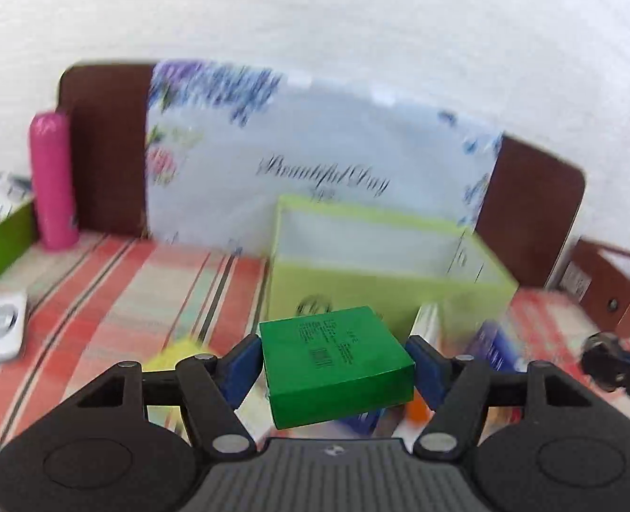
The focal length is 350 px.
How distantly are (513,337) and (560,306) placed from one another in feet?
0.566

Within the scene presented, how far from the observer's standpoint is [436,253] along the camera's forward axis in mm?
509

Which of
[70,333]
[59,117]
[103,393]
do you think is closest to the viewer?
[103,393]

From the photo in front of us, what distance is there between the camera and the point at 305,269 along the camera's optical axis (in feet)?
1.093

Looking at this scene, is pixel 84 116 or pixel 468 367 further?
pixel 84 116

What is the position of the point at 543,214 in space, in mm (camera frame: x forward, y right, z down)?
(493, 379, -70)

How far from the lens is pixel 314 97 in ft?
1.322

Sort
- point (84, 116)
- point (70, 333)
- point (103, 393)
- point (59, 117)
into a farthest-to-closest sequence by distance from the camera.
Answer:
point (84, 116)
point (59, 117)
point (70, 333)
point (103, 393)

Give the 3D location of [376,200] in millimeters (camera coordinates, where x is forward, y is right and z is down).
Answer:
(471, 84, -76)

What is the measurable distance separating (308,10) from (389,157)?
0.224 m

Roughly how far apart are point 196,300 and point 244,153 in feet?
0.633

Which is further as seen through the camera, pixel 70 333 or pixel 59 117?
pixel 59 117

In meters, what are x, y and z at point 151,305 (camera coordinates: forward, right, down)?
(0.364, -0.185, 0.055)

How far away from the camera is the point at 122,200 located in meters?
0.455

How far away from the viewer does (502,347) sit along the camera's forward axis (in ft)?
1.056

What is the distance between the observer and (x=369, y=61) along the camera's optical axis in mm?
401

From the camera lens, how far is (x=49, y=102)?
386mm

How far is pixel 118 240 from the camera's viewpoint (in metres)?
0.463

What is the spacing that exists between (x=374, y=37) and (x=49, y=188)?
478 millimetres

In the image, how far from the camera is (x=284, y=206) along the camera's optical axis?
1.533 ft

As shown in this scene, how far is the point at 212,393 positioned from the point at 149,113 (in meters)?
0.426

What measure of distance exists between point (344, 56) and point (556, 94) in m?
0.343

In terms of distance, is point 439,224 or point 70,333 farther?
point 439,224
